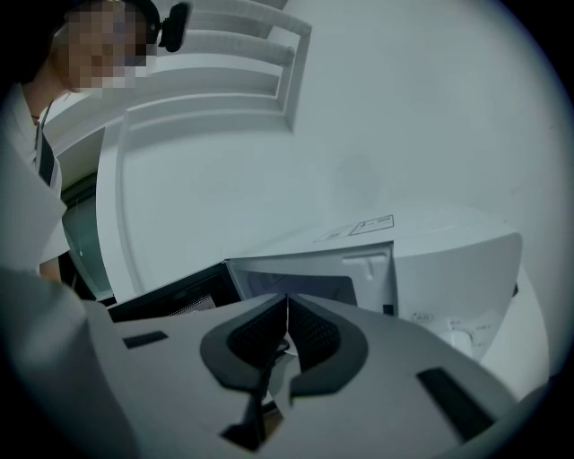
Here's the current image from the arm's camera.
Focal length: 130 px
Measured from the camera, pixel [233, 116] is 56.6 cm away.
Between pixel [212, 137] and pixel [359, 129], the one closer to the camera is pixel [359, 129].
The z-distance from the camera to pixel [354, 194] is 52.8 cm.
